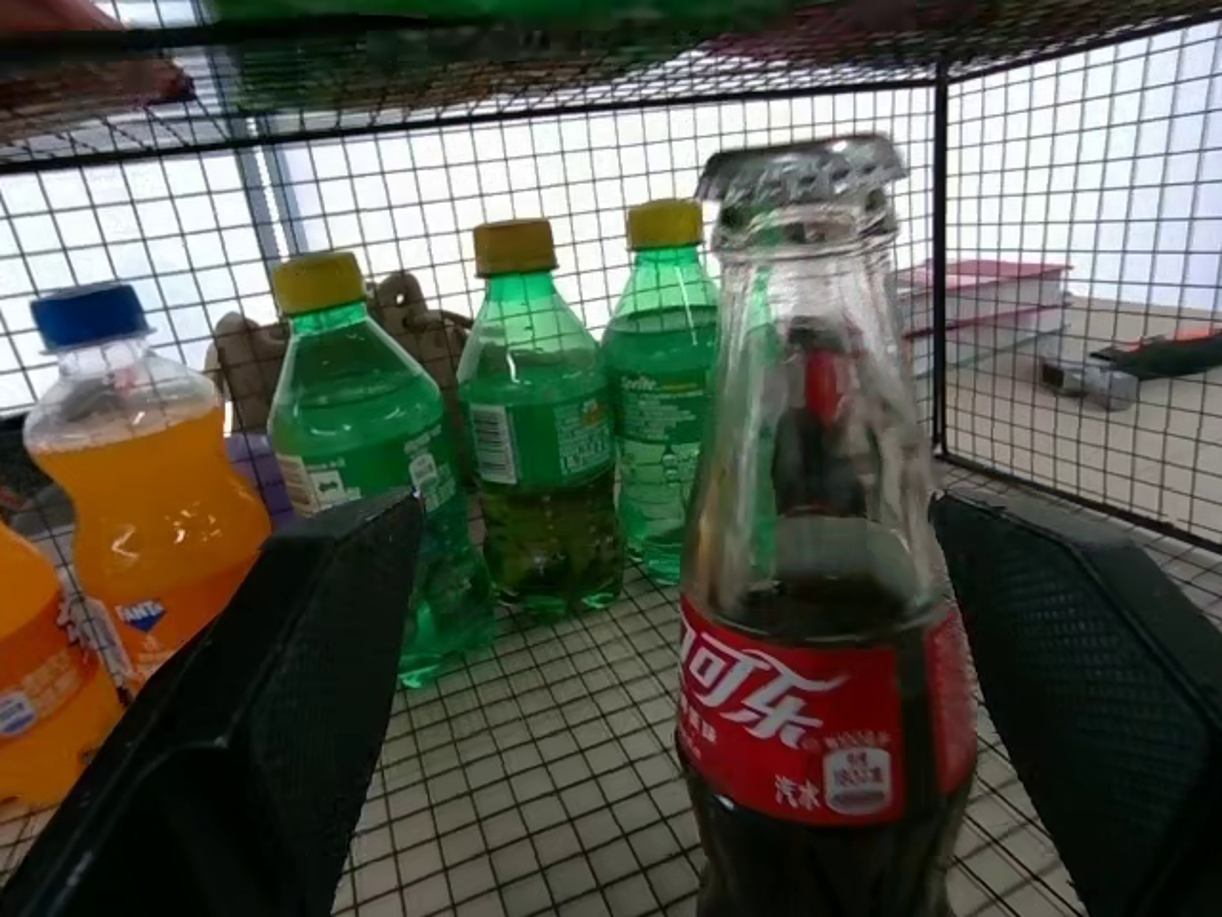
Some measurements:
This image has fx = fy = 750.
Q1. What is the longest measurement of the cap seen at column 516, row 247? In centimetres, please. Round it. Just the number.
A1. 3

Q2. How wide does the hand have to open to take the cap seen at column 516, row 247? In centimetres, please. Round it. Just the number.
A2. 2

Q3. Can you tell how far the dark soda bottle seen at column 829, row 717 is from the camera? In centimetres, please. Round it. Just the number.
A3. 11

